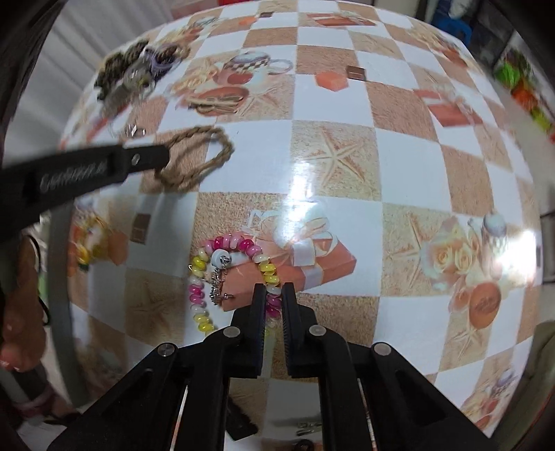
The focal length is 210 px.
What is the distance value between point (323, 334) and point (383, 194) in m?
0.108

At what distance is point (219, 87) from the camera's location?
6.71 inches

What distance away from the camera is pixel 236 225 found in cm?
14.5

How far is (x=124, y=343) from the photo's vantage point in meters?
0.144

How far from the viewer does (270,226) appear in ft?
0.464

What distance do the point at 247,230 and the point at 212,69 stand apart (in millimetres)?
194

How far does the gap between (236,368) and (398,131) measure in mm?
194

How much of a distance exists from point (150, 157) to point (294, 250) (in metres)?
0.114

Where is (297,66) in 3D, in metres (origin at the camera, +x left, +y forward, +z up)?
(-0.026, 0.163, 0.171)

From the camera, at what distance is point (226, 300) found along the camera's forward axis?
0.138 m

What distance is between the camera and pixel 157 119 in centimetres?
17.6

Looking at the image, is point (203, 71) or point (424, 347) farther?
point (203, 71)

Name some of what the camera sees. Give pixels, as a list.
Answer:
- braided tie (197, 159)

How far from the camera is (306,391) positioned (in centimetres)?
11.9

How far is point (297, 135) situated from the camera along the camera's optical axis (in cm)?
14.9

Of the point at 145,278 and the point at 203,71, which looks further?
the point at 203,71

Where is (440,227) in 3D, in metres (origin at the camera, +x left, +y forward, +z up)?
(-0.127, 0.123, 0.008)

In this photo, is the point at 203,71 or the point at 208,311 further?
the point at 203,71
